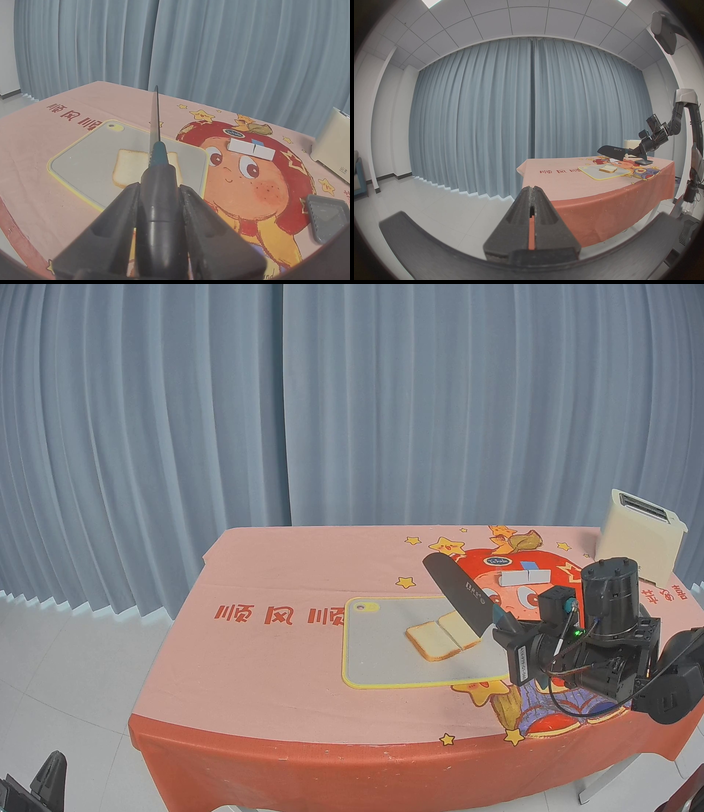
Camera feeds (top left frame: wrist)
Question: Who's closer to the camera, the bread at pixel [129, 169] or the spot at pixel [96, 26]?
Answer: The bread at pixel [129, 169].

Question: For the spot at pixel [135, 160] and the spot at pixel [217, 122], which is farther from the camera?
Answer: The spot at pixel [217, 122].

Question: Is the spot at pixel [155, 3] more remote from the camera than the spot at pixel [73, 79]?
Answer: Nope.

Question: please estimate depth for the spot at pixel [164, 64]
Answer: Roughly 91.6cm.

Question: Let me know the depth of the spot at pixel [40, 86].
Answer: Roughly 143.5cm.

